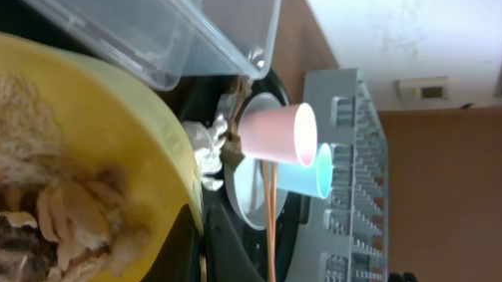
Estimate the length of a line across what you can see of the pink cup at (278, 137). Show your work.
Actual size: about 6.2 cm
Opposite edges: (273, 109), (283, 161)
Apparent size = sqrt((283 - 273)^2 + (161 - 109)^2) = 53 px
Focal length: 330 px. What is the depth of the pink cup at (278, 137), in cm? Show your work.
Distance = focal length * actual size / apparent size = 330 * 6.2 / 53 = 38.6 cm
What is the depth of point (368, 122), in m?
0.829
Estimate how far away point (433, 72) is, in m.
0.874
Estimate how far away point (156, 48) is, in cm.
27.9
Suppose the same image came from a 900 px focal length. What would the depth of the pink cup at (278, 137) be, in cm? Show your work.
Distance = focal length * actual size / apparent size = 900 * 6.2 / 53 = 105.3 cm
